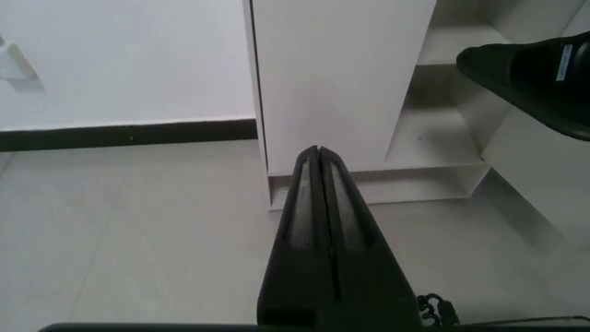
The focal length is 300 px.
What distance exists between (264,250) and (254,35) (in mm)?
477

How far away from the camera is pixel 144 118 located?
856 mm

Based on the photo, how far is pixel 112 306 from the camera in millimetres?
623

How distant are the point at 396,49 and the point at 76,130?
2.869 ft

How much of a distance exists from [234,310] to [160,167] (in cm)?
46.4

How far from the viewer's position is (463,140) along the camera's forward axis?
0.737 meters

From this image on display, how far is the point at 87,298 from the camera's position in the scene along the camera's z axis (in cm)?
63.4

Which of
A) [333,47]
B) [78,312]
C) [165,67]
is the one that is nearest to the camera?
[333,47]

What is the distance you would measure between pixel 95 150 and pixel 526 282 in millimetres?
1200

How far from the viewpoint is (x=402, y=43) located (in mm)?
470

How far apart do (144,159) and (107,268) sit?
32.8 cm

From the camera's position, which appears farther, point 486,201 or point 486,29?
point 486,201

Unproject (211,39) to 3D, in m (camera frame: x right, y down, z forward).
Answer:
(-0.191, -0.317, 0.719)

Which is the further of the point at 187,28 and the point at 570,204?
the point at 187,28

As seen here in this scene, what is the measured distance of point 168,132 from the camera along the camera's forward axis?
0.883m

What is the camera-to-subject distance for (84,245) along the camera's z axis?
712 millimetres

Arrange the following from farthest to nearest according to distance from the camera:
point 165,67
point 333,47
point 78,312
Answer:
point 165,67 → point 78,312 → point 333,47

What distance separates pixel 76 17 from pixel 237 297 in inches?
28.17

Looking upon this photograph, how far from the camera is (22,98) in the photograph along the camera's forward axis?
2.585 feet

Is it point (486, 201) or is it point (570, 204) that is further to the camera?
point (486, 201)

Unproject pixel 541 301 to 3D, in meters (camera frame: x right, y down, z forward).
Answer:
(0.561, 0.291, 0.656)

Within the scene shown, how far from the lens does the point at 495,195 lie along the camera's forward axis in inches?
32.72

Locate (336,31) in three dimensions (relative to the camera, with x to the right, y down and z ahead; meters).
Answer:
(0.069, -0.208, 0.447)
